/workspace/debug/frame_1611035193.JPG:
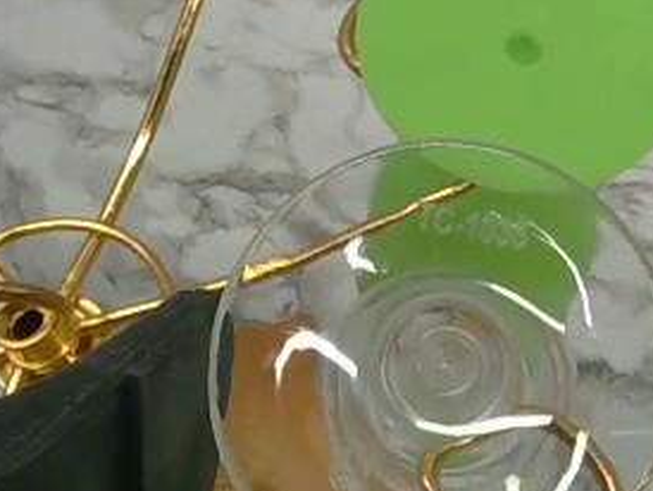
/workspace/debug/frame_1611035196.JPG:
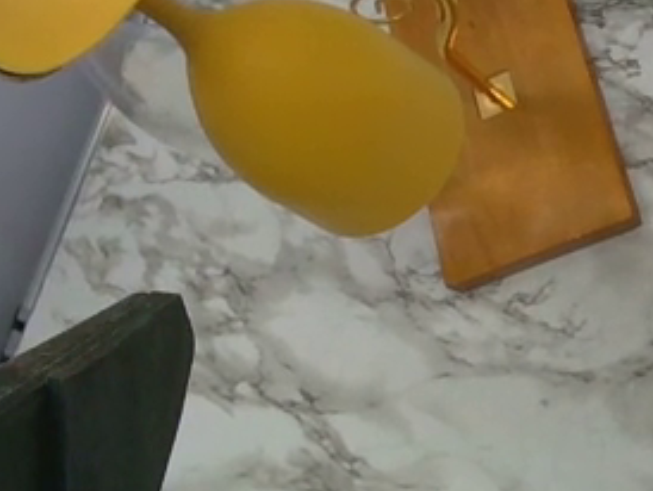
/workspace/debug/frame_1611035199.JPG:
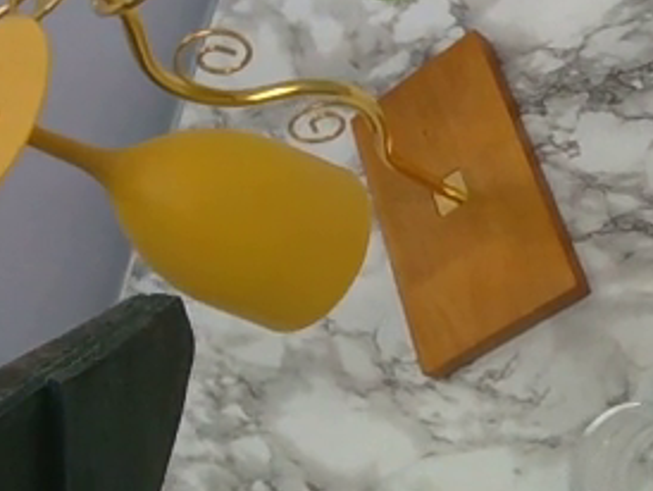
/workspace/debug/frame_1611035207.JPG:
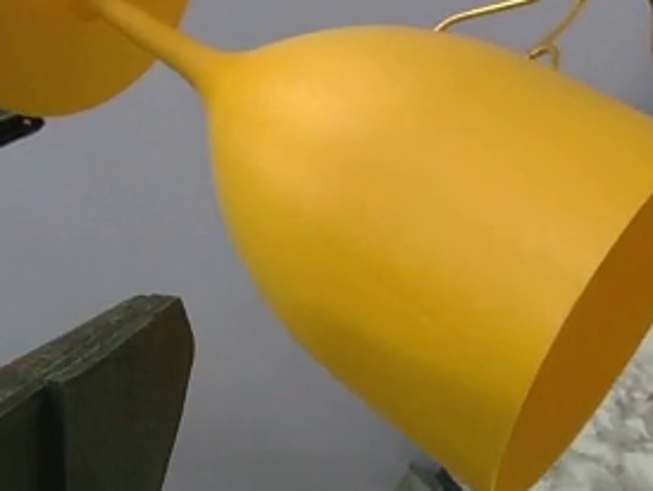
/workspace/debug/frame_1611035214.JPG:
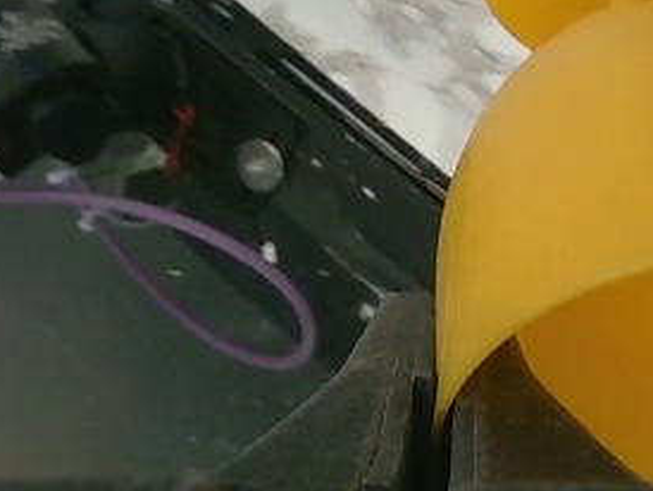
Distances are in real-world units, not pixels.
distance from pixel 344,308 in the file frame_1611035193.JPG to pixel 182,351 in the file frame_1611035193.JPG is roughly 0.028 m
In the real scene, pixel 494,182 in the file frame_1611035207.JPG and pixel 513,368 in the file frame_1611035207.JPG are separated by 0.032 m, point to point.
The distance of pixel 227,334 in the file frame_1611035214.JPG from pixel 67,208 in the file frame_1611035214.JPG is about 0.137 m.
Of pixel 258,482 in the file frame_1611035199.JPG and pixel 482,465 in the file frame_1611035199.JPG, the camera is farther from pixel 258,482 in the file frame_1611035199.JPG.
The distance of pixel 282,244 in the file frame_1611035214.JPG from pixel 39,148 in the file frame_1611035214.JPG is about 0.141 m.
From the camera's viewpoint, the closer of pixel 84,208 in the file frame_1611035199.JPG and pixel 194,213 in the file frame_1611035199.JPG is pixel 194,213 in the file frame_1611035199.JPG.
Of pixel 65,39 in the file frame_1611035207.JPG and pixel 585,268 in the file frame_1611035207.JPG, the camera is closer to pixel 585,268 in the file frame_1611035207.JPG.
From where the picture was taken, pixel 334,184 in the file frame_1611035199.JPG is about 0.427 m away.
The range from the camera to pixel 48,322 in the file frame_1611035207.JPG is 0.803 m.
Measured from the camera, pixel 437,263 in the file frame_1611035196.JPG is 0.583 m away.
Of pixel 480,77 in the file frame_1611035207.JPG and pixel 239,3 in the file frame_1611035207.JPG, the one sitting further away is pixel 239,3 in the file frame_1611035207.JPG.
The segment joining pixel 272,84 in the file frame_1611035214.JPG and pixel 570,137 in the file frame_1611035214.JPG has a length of 0.414 m.
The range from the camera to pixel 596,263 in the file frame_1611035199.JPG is 0.553 m.
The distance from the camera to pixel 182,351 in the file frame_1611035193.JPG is 0.129 m.
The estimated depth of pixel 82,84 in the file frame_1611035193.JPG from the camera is 0.624 m.
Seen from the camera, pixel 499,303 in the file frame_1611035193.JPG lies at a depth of 0.144 m.
